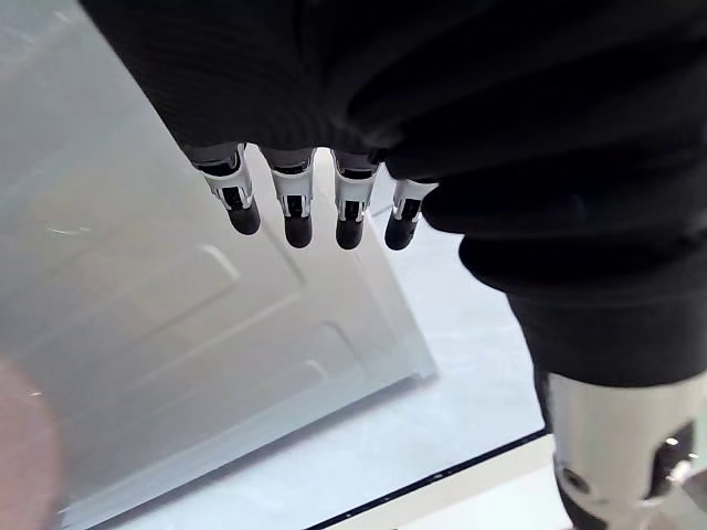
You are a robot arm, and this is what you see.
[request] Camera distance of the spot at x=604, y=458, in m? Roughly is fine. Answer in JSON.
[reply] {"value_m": 0.08}
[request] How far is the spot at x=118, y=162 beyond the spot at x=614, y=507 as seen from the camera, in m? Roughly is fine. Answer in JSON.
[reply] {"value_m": 0.10}
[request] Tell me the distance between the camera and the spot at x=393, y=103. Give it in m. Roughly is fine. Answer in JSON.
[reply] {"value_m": 0.05}
